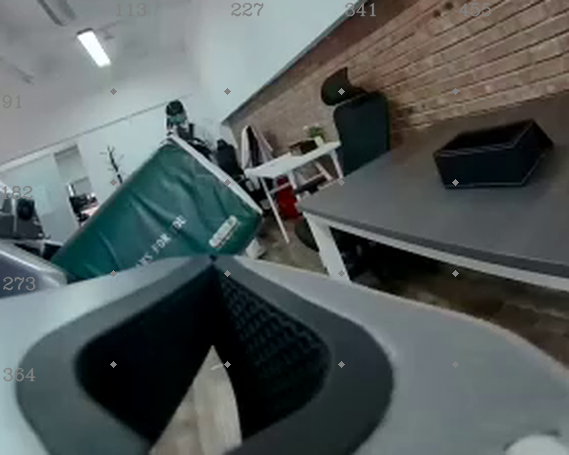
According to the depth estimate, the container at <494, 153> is 59 centimetres from the camera.
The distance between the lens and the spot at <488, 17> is 87 centimetres.
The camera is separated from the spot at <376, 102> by 147 centimetres.
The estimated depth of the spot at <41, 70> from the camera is 319 centimetres.
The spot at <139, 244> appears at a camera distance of 16 centimetres.
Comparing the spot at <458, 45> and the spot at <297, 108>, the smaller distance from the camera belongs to the spot at <458, 45>.
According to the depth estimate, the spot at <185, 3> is 290 centimetres from the camera.
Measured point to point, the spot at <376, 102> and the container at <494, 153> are 101 centimetres apart.
